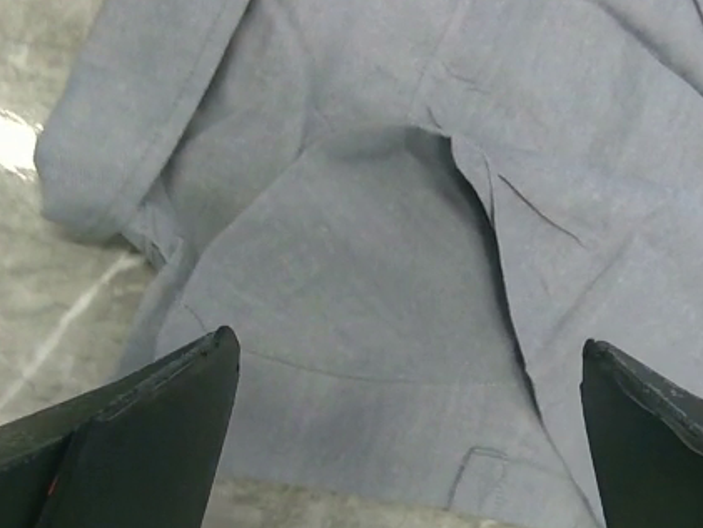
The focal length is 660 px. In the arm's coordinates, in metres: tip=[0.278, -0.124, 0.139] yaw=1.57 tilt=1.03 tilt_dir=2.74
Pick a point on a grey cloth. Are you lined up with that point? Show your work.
Grey cloth: pixel (378, 59)
Spot straight below the gripper: (254, 324)
Error right in the image ≈ 0.050 m
Error up in the image ≈ 0.110 m
Image right, in the arm's axes = (cos(yaw), sin(yaw)) = (cos(1.57), sin(1.57)) = (0.001, 1.000)
Image up, in the arm's axes = (-sin(yaw), cos(yaw)) = (-1.000, 0.001)
Move = error right × image right + error up × image up = 0.050 × (0.001, 1.000) + 0.110 × (-1.000, 0.001) = (-0.110, 0.050) m
Goal = tip + move = (0.278, -0.124) + (-0.110, 0.050) = (0.168, -0.074) m
Length of the move = √((-0.110)² + 0.050²) = 0.121 m
Lined up (within 0.02 m)? 0.121 ≥ 0.02, so no
